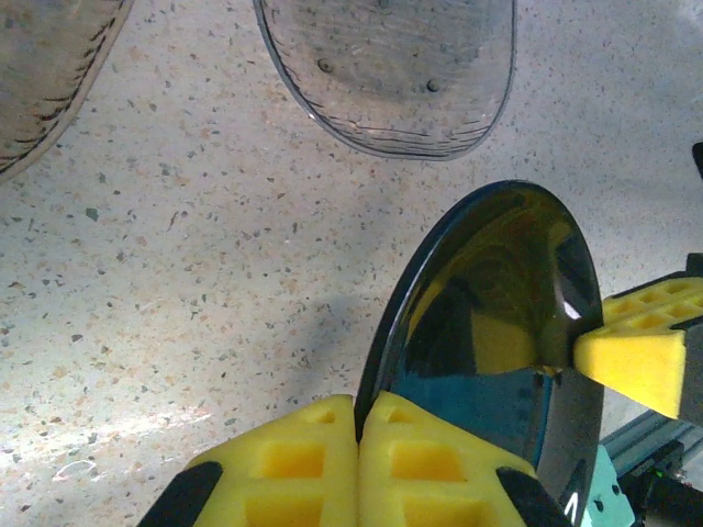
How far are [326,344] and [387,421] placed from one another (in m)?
0.115

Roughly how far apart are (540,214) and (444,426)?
102 millimetres

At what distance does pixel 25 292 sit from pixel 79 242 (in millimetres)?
21

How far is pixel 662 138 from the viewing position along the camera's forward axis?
0.387 metres

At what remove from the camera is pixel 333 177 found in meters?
0.186

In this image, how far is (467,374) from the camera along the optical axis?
0.490 ft

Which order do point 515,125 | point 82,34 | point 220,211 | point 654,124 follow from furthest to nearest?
point 654,124 → point 515,125 → point 220,211 → point 82,34

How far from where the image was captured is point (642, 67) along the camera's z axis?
347 mm

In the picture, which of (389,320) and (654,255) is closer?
(389,320)

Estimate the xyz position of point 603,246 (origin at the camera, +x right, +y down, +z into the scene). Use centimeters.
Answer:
(20.2, -1.3, 33.9)

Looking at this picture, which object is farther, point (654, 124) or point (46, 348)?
point (654, 124)

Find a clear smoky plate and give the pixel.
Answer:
[395, 71]

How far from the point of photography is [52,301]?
5.16 inches

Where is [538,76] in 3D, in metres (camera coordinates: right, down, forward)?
(0.118, -0.117, 0.266)

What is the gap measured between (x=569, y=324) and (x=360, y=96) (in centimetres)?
13.3

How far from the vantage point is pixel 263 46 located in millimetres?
161

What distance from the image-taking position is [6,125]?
0.395 ft

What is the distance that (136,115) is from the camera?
139mm
